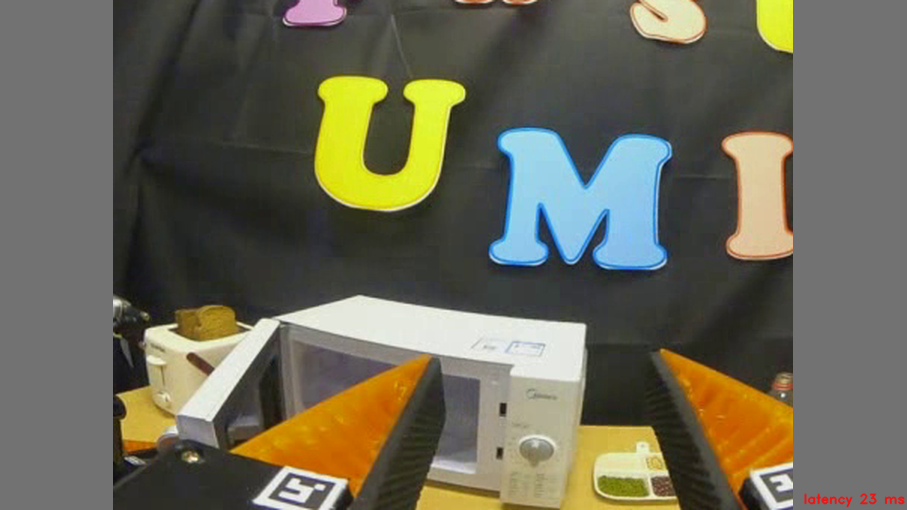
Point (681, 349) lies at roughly 843 mm from the camera.
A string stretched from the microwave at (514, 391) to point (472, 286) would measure 436 mm.
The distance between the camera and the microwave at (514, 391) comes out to 505 mm.
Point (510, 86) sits 892 mm from the camera.
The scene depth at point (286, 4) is 998 mm.
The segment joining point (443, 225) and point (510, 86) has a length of 344 mm.
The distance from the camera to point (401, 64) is 943 mm.
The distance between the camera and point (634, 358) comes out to 864 mm.
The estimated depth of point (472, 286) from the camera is 928 mm.
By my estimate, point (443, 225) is 934 mm from the camera.
